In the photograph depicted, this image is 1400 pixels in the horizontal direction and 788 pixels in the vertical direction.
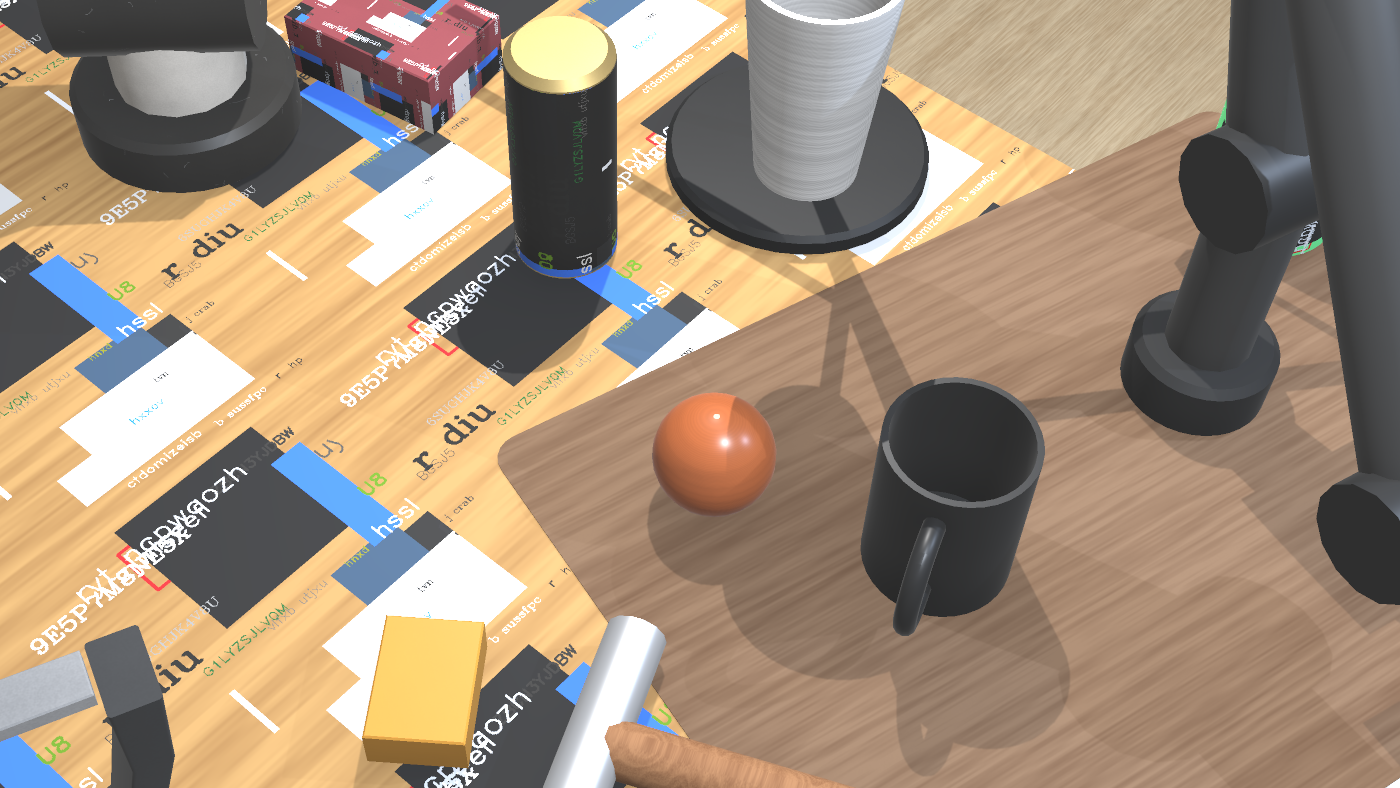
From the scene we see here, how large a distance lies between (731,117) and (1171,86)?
4.788 feet

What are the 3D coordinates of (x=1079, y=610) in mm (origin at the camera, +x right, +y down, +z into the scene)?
(171, 97, 811)

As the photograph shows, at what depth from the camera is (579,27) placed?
2.771 ft

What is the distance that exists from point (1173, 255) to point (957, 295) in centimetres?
12.1

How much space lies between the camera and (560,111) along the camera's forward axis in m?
0.831

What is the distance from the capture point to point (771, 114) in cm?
76.2

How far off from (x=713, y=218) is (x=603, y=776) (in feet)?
1.077

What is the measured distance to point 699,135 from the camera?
97.5 centimetres

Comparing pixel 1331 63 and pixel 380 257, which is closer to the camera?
pixel 1331 63

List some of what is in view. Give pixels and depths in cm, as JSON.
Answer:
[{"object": "mug", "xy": [957, 463], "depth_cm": 82.5}, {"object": "block", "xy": [425, 692], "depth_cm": 75.0}]

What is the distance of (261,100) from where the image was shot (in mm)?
950

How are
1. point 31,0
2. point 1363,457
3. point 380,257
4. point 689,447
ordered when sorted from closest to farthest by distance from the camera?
1. point 1363,457
2. point 689,447
3. point 380,257
4. point 31,0

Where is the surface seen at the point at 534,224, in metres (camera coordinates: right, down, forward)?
(-0.082, -0.084, 0.895)

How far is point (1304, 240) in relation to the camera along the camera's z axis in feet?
3.073

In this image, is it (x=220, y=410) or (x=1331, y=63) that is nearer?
(x=1331, y=63)

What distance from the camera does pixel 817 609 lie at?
80.7 cm

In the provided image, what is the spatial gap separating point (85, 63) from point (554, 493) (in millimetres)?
364

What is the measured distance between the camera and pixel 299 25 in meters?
0.985
